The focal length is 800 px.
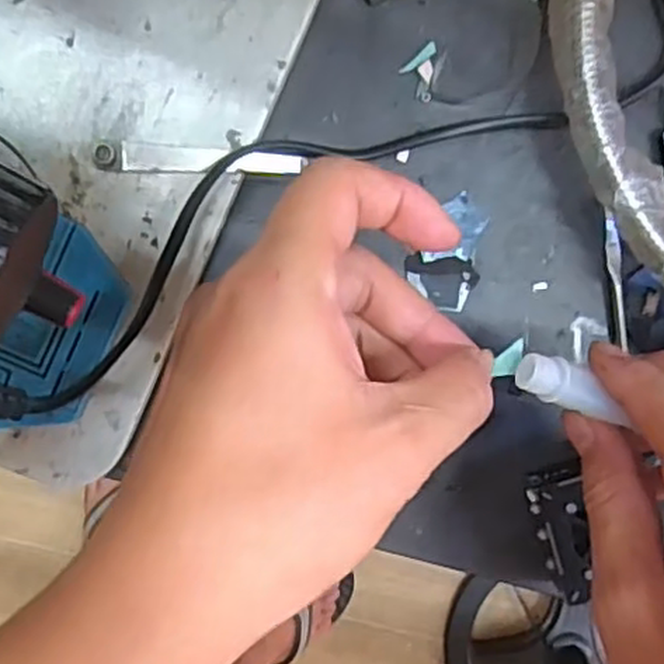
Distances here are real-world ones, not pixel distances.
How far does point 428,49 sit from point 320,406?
20.1cm

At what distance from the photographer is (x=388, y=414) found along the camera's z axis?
0.699 feet

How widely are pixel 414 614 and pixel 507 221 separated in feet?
2.98

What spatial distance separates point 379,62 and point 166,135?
97mm

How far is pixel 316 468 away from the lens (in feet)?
0.65

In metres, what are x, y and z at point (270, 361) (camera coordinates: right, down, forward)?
(-0.016, 0.008, 0.203)

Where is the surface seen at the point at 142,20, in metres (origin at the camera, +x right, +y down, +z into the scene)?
(-0.072, -0.118, 0.312)

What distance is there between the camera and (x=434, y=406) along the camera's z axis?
22.3 centimetres

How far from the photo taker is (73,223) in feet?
1.01

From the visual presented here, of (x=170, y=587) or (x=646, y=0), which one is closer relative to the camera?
(x=170, y=587)

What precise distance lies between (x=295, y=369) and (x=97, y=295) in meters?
0.13

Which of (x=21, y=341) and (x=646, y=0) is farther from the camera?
(x=646, y=0)

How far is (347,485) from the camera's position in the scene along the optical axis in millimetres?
202

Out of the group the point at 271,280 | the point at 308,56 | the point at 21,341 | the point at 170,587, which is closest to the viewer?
the point at 170,587

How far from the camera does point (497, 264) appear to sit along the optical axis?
0.36m

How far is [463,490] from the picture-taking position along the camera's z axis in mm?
362

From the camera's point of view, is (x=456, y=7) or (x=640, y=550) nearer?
(x=640, y=550)

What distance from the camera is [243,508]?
0.629ft

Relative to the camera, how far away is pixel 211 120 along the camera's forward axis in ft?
1.05

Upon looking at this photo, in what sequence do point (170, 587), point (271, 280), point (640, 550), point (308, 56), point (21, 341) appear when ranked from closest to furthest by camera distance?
point (170, 587), point (271, 280), point (640, 550), point (21, 341), point (308, 56)

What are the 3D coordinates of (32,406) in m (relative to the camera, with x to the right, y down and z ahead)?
(-0.084, 0.021, 0.222)

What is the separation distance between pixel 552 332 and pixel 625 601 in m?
0.14

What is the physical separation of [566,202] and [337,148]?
0.10 metres
